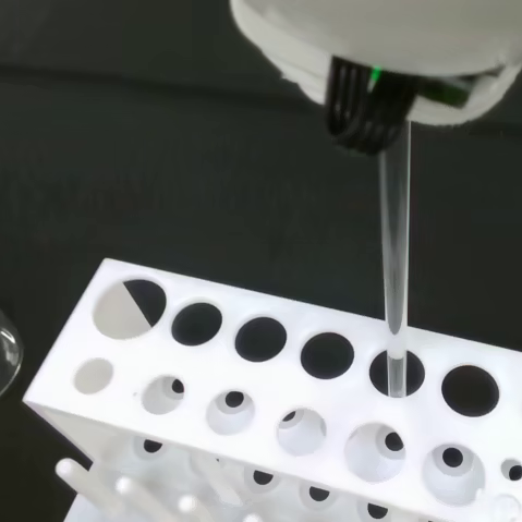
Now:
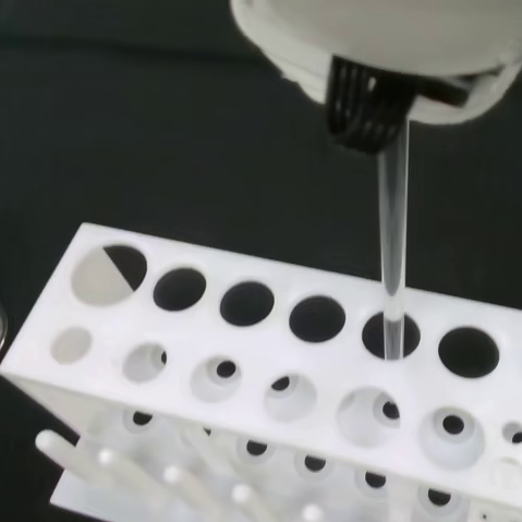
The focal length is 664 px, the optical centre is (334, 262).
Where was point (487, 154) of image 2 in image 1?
[488, 196]
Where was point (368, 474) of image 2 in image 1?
[370, 505]
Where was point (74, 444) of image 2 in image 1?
[88, 469]
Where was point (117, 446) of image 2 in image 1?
[130, 473]
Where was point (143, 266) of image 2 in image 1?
[162, 300]
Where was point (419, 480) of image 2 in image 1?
[420, 513]
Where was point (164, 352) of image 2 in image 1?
[181, 385]
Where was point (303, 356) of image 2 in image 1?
[313, 391]
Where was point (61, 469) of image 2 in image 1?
[74, 493]
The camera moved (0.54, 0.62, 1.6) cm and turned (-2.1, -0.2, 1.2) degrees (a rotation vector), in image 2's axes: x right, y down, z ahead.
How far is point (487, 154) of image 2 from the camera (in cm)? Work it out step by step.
In image 1: (488, 196)
Lens distortion: small
Without the rotation = (488, 196) rotated by (2.1, 0.2, -1.2) degrees = (489, 168)
Shift in y = 168 - 154 = 14 px
Pixels from centre = 168 - 262 = -94 px
Depth = (focal length * move down - pixels from centre * move ahead) / shift = (664 * 0.62 - (-94) * 1.6) / 14 = (411.68 - (-150.4)) / 14 = 562.08 / 14 = 40.1 cm
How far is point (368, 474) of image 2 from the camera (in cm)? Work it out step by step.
In image 1: (370, 505)
Lens distortion: small
Without the rotation = (370, 505) rotated by (2.1, 0.2, -1.2) degrees = (377, 477)
Shift in x = 377 - 368 = 9 px, too small to triangulate
Depth: about 30.4 cm
